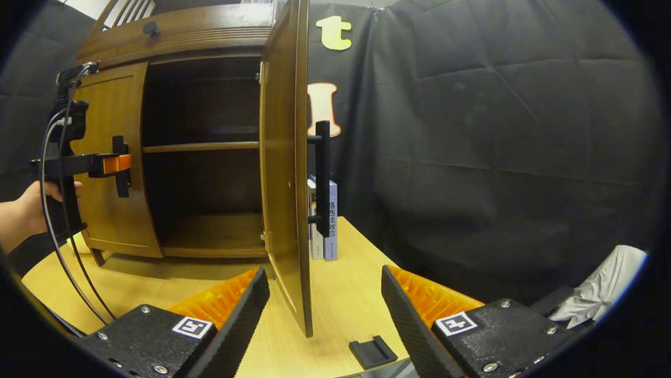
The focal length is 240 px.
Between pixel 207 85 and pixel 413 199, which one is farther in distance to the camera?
pixel 413 199

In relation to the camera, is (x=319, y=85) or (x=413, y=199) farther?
(x=319, y=85)

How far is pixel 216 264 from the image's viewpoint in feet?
1.655

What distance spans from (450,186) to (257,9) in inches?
28.41

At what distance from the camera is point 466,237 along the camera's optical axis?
0.601 meters

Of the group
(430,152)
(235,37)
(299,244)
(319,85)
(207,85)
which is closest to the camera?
(299,244)

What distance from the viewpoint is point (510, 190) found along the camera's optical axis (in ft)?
1.592

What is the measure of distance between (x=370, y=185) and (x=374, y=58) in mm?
647

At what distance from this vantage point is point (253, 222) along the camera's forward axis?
0.605m

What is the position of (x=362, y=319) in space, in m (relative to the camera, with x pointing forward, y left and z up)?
(0.371, -0.054, -0.281)

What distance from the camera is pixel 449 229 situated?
65.0cm

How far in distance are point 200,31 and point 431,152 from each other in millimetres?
724

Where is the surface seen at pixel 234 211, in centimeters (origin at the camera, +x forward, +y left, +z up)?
(67.2, 31.5, -8.6)

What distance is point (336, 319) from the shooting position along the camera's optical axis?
37.0 centimetres

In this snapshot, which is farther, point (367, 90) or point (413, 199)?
point (367, 90)

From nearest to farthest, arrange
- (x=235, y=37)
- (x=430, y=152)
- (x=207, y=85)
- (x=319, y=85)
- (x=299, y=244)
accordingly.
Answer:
(x=299, y=244), (x=235, y=37), (x=207, y=85), (x=430, y=152), (x=319, y=85)

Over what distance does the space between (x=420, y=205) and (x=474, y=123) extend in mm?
344

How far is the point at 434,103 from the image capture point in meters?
0.652

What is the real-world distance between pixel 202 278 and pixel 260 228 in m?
0.213

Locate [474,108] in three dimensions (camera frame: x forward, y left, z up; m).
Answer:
(0.538, -0.403, 0.250)

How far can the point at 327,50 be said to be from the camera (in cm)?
89.0

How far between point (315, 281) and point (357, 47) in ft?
3.630

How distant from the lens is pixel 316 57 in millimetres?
890
